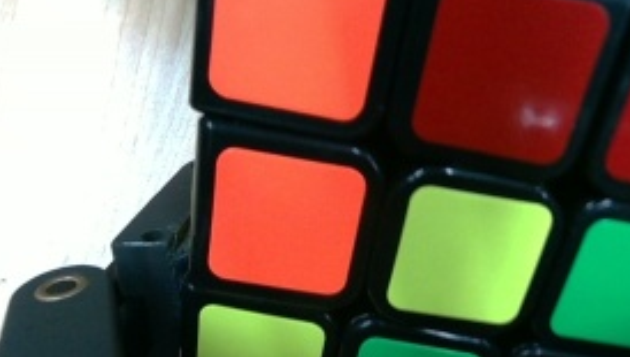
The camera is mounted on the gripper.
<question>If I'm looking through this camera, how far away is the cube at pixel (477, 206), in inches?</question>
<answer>around 1.7 in</answer>
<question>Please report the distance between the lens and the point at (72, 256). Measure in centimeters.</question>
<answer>around 11.4 cm</answer>
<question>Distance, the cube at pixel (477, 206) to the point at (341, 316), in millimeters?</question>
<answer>around 19 mm</answer>
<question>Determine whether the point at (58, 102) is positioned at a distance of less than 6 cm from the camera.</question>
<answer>no</answer>
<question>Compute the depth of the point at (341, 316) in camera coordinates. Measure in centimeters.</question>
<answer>around 5.2 cm</answer>
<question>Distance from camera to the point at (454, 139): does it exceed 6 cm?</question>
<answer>no</answer>
